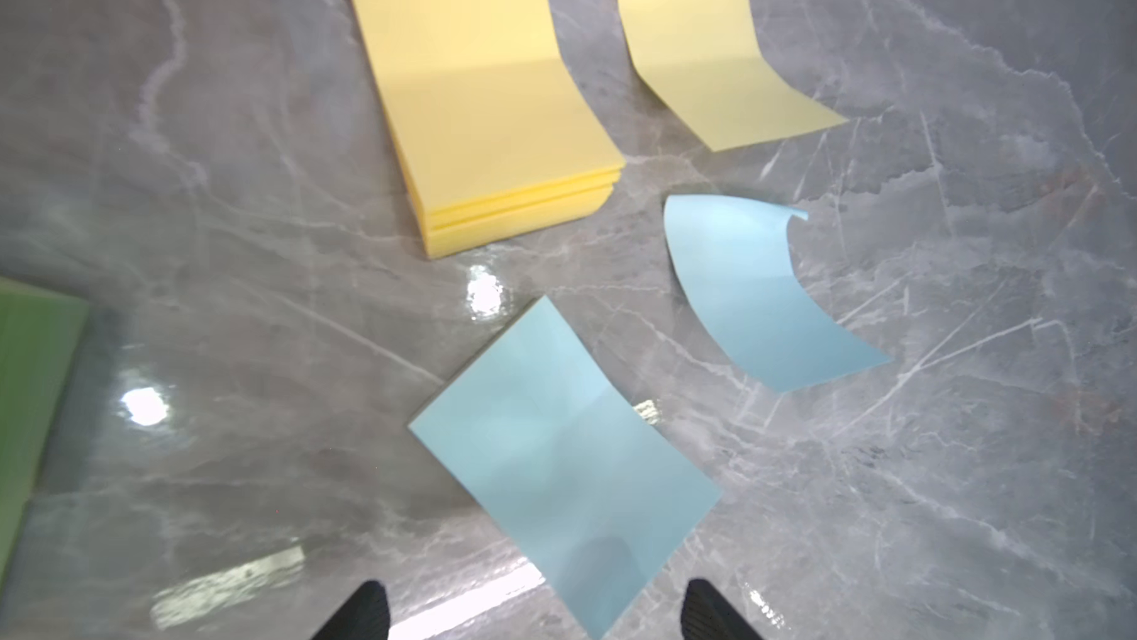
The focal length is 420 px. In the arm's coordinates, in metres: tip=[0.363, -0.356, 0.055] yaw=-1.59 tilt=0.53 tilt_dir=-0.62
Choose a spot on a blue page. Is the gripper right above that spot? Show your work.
Blue page: pixel (574, 474)
Going straight down, the gripper lands at: (508, 547)
Gap right in the picture ≈ 0.020 m
Gap up in the picture ≈ 0.018 m
Picture right, in the arm's axes = (cos(yaw), sin(yaw)) = (cos(-1.59), sin(-1.59)) = (-0.019, -1.000)
Picture up, in the arm's axes = (-sin(yaw), cos(yaw)) = (1.000, -0.019)
Move = gap right * picture right + gap up * picture up = 0.020 * (-0.019, -1.000) + 0.018 * (1.000, -0.019) = (0.018, -0.020) m
Goal = tip + move = (0.363, -0.356) + (0.018, -0.020) = (0.381, -0.376) m
Length of the move = sqrt(0.018^2 + (-0.020)^2) = 0.027 m
Lined up (within 0.02 m)? 0.027 >= 0.02, so no
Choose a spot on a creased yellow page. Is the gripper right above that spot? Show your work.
Creased yellow page: pixel (692, 36)
Going straight down, the gripper lands at: (508, 547)
Gap right in the picture ≈ 0.064 m
Gap up in the picture ≈ 0.149 m
Picture right, in the arm's axes = (cos(yaw), sin(yaw)) = (cos(-1.59), sin(-1.59)) = (-0.019, -1.000)
Picture up, in the arm's axes = (-sin(yaw), cos(yaw)) = (1.000, -0.019)
Move = gap right * picture right + gap up * picture up = 0.064 * (-0.019, -1.000) + 0.149 * (1.000, -0.019) = (0.148, -0.067) m
Goal = tip + move = (0.363, -0.356) + (0.148, -0.067) = (0.511, -0.423) m
Length of the move = sqrt(0.148^2 + (-0.067)^2) = 0.162 m
Lined up (within 0.02 m)? 0.162 >= 0.02, so no
